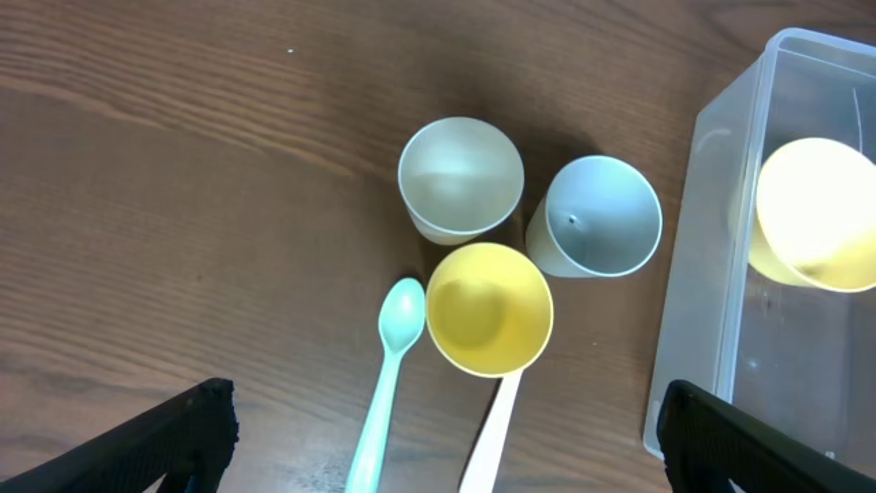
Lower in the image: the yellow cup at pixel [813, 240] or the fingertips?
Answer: The fingertips.
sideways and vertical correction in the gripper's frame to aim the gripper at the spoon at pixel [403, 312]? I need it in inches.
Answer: Left by 1.1 in; down by 4.5 in.
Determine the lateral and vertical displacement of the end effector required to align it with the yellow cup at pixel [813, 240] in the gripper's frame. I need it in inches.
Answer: Right by 11.6 in; down by 3.0 in.
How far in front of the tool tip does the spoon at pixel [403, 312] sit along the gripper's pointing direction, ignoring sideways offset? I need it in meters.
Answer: 0.202 m.
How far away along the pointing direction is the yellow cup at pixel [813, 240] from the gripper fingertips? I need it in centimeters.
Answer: 24.5 cm.
